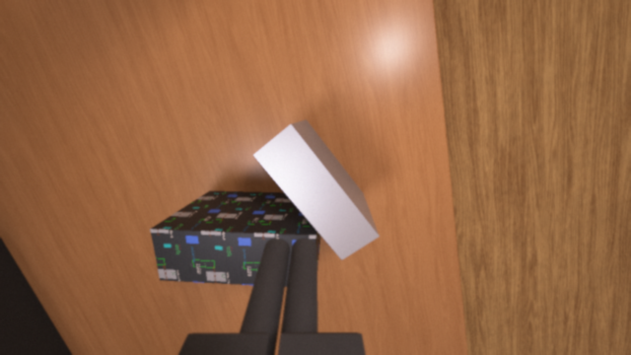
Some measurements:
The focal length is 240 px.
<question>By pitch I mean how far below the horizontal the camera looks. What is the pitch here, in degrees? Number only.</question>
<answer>74</answer>
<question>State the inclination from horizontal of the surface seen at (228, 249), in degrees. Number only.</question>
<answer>0</answer>
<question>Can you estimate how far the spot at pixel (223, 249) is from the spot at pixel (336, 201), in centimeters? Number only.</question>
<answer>15</answer>
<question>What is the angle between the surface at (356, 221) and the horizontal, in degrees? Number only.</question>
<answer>0</answer>
